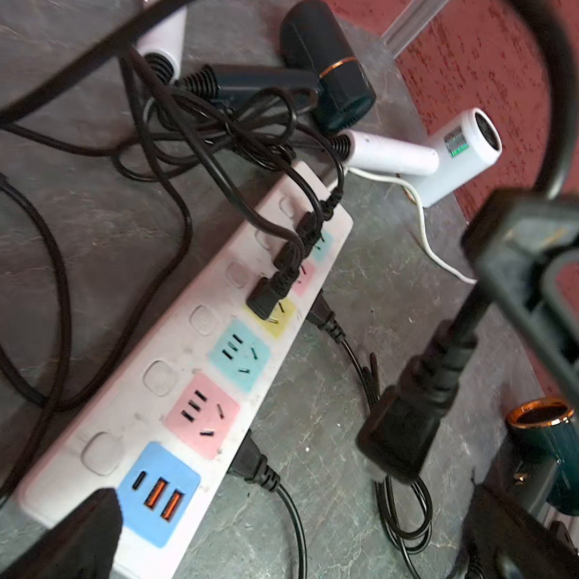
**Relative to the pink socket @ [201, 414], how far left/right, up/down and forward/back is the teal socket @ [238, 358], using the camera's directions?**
1 inch to the right; 1 inch up; 1 inch forward

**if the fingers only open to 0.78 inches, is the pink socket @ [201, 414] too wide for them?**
yes

